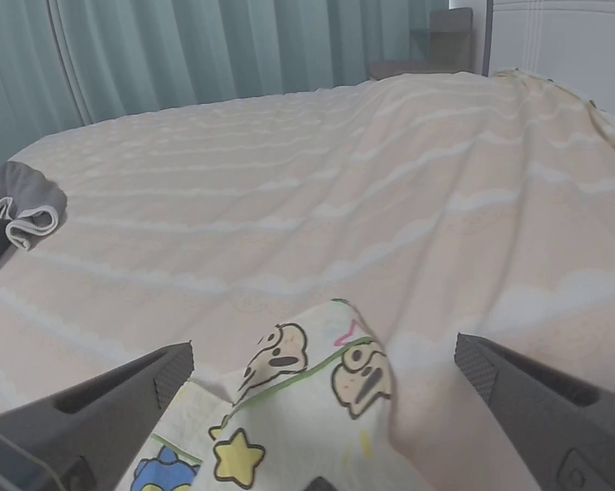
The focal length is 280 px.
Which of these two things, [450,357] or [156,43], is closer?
[450,357]

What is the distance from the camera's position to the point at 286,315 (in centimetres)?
19.2

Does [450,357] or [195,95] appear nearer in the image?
[450,357]

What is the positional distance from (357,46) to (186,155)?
95.4cm

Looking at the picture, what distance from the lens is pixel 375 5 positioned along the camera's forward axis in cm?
88.5

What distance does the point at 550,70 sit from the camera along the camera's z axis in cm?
40.1

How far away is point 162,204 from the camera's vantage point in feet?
1.16

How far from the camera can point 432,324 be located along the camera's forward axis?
0.374ft

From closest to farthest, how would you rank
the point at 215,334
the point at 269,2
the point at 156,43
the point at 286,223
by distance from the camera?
the point at 215,334 → the point at 286,223 → the point at 269,2 → the point at 156,43

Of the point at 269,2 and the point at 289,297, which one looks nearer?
the point at 289,297

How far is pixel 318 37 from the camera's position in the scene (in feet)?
3.09

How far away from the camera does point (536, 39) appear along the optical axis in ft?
1.36

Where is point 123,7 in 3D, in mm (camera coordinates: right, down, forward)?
(-797, -960, 788)

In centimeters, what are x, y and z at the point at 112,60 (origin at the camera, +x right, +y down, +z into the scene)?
(-90.2, -80.2, 94.4)

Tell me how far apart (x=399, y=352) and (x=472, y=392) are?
0.04 metres

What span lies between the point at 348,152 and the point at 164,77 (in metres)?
1.16

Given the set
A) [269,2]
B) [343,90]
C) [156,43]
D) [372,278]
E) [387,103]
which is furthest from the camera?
[156,43]

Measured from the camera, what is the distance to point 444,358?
10.1 cm

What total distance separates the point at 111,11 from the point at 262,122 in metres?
1.06

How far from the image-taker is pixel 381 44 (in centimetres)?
101.0

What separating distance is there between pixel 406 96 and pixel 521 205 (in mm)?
266

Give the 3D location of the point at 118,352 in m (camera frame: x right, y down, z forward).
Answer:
(-0.143, 0.085, 0.188)

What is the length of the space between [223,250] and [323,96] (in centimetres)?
61.8
